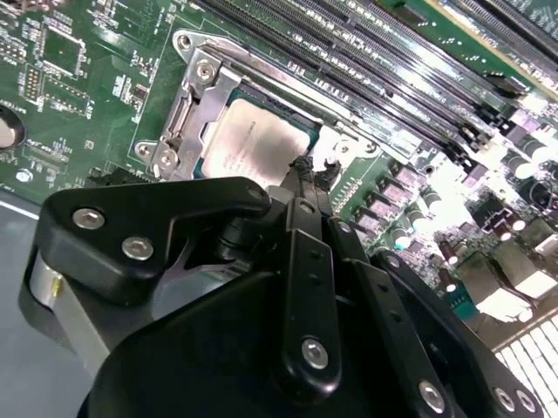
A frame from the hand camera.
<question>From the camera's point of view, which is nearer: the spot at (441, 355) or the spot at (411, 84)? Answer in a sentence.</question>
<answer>The spot at (441, 355) is closer.</answer>
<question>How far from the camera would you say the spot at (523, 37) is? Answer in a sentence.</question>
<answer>The spot at (523, 37) sits about 130mm away.</answer>
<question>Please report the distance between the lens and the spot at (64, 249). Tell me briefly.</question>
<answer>Depth: 67mm.</answer>
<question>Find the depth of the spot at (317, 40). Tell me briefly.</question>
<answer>About 137mm.</answer>
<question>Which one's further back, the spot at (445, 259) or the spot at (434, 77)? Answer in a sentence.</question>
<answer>The spot at (445, 259) is the farther one.</answer>
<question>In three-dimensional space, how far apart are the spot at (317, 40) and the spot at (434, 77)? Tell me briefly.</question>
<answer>Around 51mm.</answer>
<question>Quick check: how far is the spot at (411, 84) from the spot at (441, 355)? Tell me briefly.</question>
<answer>roughly 106mm</answer>
